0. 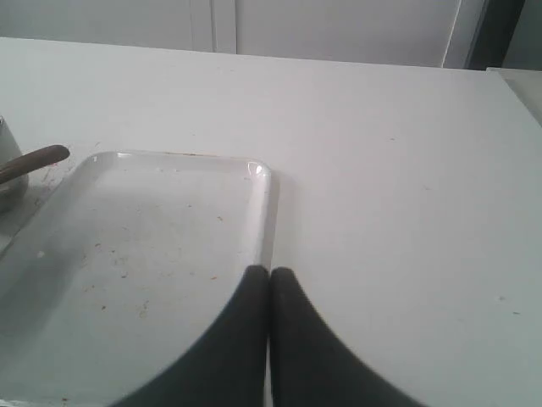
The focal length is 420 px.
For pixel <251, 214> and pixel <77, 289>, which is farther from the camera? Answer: pixel <251, 214>
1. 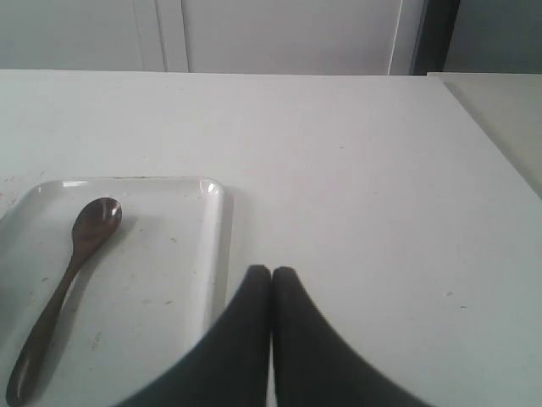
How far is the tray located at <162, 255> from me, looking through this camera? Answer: 37.2 centimetres
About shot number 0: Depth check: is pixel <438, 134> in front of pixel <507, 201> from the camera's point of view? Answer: no
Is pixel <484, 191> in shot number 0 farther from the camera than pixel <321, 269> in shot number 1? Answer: yes
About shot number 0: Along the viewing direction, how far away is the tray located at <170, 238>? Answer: 36.8 centimetres
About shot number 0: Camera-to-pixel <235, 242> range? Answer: 36.5 centimetres
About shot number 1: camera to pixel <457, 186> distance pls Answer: 47.0 centimetres
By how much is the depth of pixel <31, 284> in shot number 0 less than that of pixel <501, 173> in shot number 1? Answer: 16.2 centimetres
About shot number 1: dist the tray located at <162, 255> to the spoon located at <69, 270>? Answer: 7.4 centimetres
